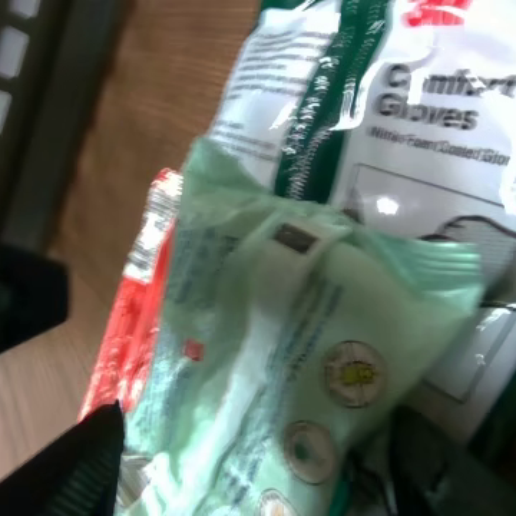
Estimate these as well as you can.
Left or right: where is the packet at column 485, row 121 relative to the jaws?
Right

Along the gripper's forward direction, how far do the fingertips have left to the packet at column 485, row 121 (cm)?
2.7 centimetres

